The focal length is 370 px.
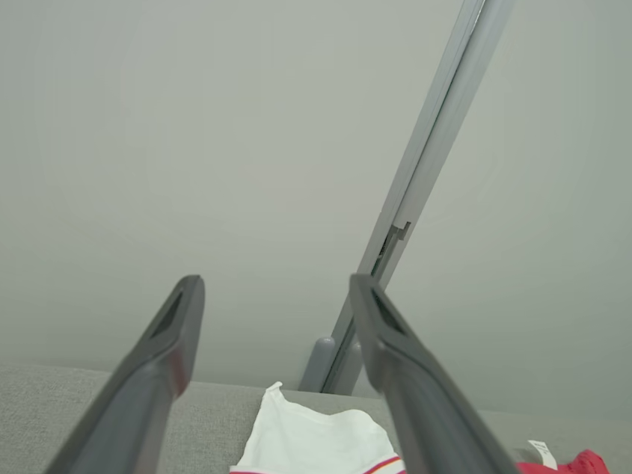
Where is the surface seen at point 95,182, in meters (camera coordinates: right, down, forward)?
(-0.322, -0.080, 0.512)

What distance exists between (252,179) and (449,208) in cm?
33.6

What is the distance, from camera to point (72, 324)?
23.07 inches

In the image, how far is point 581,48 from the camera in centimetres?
57.9

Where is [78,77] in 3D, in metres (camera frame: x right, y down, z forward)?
(-0.312, -0.212, 0.461)

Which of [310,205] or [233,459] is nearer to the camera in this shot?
[233,459]

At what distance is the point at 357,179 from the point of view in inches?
23.32

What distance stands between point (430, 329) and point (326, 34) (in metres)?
0.555

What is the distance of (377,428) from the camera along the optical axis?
13.63 inches

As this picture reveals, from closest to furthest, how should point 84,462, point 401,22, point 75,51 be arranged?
point 84,462 → point 75,51 → point 401,22

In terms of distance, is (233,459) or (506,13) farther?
(506,13)

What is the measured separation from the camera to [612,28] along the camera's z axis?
575 mm

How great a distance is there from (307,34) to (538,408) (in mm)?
970

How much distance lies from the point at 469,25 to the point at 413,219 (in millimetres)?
292

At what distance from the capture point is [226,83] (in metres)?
0.504

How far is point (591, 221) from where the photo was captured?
705 mm

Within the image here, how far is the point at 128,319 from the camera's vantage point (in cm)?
60.3

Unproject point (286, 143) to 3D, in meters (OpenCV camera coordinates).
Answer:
(-0.043, -0.139, 0.549)

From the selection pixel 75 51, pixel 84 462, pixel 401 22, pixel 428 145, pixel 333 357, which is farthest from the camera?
pixel 333 357

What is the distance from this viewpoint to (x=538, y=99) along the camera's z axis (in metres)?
0.598

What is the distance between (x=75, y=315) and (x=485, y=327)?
776 mm

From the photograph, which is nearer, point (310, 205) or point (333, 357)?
point (310, 205)

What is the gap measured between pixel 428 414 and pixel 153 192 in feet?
1.798
